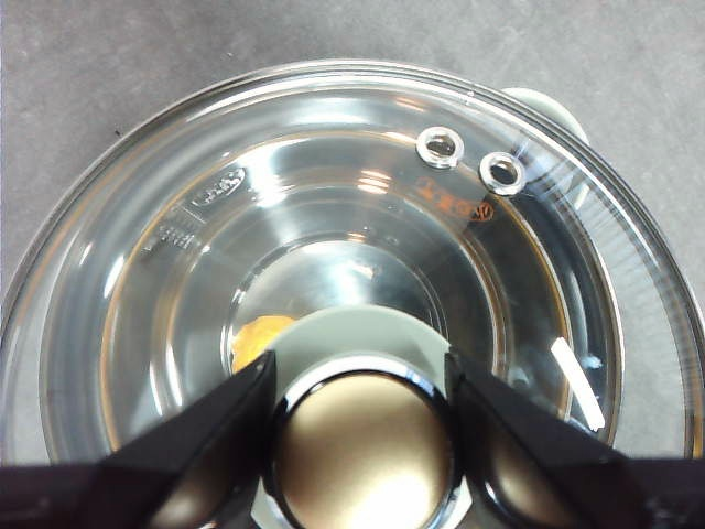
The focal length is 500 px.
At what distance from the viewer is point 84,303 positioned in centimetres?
17.0

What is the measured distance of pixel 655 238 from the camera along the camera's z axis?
0.571 ft

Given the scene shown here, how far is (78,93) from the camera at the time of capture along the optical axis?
34.7 cm

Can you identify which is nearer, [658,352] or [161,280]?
[161,280]

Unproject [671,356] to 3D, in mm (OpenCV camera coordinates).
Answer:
(226, 67, 366)

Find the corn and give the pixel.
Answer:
[260, 336]

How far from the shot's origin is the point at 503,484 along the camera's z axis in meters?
0.090

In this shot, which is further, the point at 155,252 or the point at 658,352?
the point at 658,352

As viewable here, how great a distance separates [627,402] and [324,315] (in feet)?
1.049

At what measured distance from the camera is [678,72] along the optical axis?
37.8 cm

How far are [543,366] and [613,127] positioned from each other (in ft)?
0.836

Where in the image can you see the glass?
(329, 222)

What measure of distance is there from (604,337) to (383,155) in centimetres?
10.7

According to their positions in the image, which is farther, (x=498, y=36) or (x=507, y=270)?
(x=498, y=36)

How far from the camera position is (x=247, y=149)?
185mm

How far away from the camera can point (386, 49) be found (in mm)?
364

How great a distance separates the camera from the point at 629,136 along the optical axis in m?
0.372

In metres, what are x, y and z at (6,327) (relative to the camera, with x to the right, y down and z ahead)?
(-0.111, 0.020, 0.157)

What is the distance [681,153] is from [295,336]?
0.369m
